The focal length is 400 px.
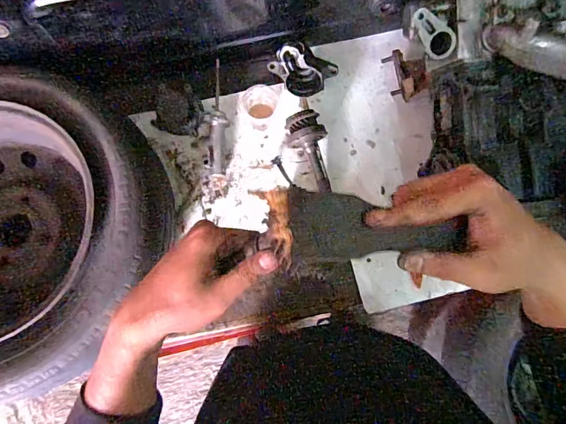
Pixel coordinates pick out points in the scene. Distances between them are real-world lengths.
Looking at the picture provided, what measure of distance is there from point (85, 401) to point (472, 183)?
1.116 feet

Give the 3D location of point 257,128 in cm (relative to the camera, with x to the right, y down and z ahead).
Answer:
(-5.2, -17.0, 82.3)

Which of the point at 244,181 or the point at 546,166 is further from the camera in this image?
the point at 244,181

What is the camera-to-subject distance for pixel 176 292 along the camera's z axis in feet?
1.029

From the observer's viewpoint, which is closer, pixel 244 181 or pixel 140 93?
pixel 140 93

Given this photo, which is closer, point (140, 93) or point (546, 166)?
point (546, 166)

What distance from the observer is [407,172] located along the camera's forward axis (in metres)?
0.806

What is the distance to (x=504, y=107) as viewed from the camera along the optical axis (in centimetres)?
58.2

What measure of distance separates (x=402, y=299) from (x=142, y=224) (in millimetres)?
467

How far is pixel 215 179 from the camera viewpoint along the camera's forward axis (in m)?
0.798

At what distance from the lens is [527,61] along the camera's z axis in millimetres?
518

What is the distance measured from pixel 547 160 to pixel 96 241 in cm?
67.1

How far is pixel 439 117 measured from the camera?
669mm

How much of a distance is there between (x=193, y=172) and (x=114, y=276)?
302 mm

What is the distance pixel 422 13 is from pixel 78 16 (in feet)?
1.709

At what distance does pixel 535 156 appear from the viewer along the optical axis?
22.99 inches

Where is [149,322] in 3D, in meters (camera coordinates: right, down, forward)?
(-0.104, 0.086, 0.316)

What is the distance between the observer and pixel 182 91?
2.563 ft

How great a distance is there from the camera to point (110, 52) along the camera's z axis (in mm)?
683

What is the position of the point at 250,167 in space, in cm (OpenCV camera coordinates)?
(-6.5, -9.0, 81.9)

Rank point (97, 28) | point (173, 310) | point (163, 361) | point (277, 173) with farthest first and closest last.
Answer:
1. point (163, 361)
2. point (277, 173)
3. point (97, 28)
4. point (173, 310)

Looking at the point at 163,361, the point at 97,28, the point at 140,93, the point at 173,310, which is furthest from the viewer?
the point at 163,361

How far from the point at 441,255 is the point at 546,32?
0.402 meters
